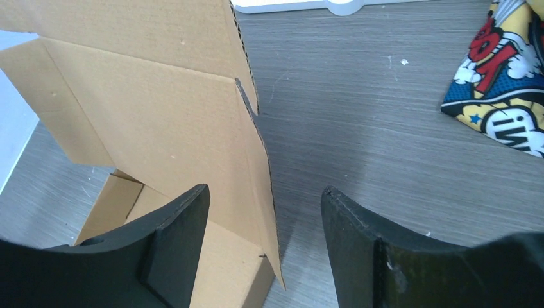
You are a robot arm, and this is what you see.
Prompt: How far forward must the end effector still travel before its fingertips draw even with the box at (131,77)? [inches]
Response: 4.2 in

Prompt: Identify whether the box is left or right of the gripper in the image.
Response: Left

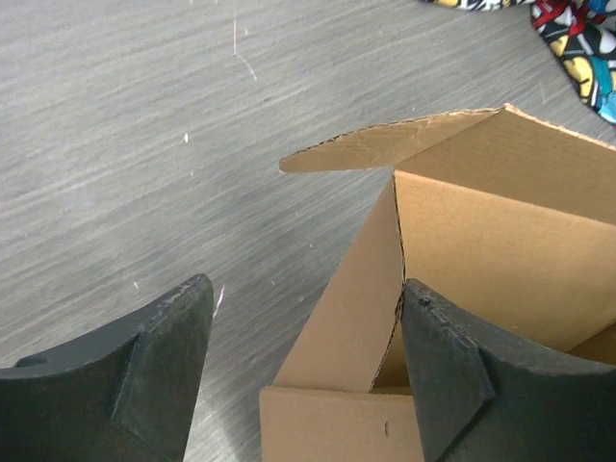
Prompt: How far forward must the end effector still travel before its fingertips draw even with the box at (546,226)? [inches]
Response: 1.8 in

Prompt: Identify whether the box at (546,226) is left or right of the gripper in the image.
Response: Right

